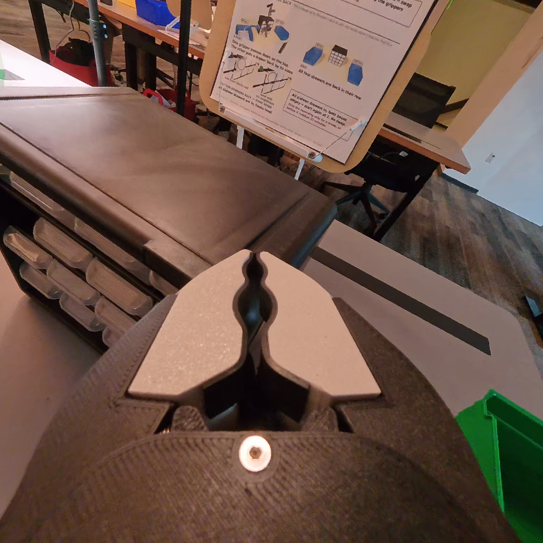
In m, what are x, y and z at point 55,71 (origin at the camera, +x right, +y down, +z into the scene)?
(-0.634, -0.588, 0.737)

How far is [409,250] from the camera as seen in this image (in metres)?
2.225

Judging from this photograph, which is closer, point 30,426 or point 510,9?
point 30,426

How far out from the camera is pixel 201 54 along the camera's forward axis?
5.072 ft

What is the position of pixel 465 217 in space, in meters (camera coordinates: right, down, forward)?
(2.231, -0.633, 3.208)

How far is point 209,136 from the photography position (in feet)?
0.783

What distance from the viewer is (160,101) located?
205.3cm

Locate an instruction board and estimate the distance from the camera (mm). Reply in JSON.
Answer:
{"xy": [315, 52], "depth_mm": 421}

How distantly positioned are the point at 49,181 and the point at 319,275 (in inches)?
16.82

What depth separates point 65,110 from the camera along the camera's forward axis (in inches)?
7.40

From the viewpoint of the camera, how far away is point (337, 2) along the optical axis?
1.282 feet

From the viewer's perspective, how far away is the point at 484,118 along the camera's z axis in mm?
3598

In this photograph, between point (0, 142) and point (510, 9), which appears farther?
point (510, 9)

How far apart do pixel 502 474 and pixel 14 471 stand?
1.677ft

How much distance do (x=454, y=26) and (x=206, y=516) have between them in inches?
285.88

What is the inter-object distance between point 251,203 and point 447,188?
4.495 meters

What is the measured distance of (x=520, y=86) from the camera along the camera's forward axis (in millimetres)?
3313

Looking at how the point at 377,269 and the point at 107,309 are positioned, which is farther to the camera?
the point at 377,269

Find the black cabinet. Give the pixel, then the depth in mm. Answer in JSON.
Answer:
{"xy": [145, 168], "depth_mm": 173}
